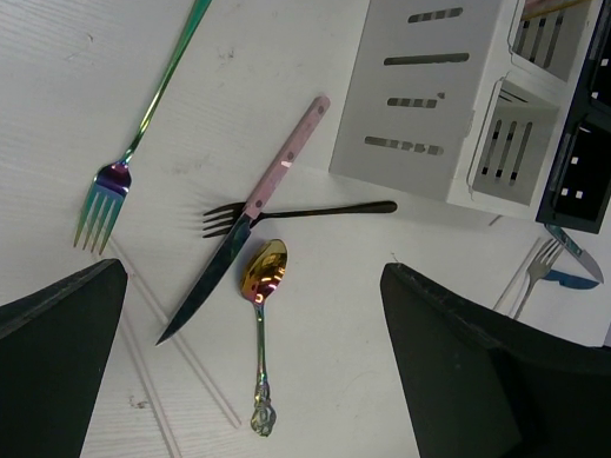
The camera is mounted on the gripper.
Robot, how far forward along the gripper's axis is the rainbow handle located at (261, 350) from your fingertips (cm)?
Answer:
8.6 centimetres in the pointing direction.
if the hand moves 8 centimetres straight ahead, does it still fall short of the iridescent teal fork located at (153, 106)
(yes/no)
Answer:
Yes
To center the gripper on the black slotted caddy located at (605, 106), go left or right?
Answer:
Going by the photo, right.
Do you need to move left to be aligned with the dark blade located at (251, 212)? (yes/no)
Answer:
Yes
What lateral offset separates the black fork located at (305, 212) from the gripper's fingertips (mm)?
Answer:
Close to 34 millimetres right.
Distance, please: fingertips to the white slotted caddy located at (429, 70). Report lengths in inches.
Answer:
Distance is 9.4 inches.
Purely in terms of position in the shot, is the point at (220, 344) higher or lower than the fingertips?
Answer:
The point at (220, 344) is lower in the shot.
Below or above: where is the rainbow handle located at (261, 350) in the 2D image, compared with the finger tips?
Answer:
In the 2D image, the rainbow handle located at (261, 350) is below the finger tips.
